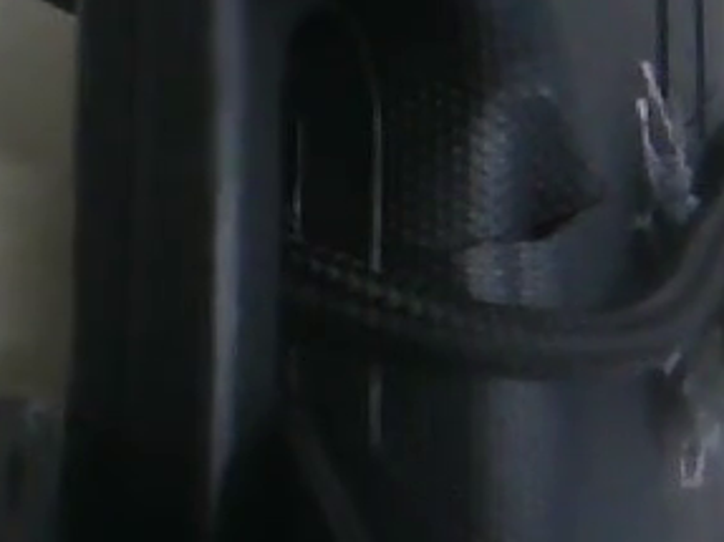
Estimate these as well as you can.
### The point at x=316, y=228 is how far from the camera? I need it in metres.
Around 0.132 metres.

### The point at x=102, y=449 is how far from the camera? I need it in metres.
Around 0.106 metres.

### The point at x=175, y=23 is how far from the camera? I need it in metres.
Around 0.106 metres.

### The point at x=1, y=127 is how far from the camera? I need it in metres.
Around 0.248 metres.

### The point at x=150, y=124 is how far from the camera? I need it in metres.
Around 0.106 metres.

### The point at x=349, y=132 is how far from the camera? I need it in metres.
Around 0.131 metres.

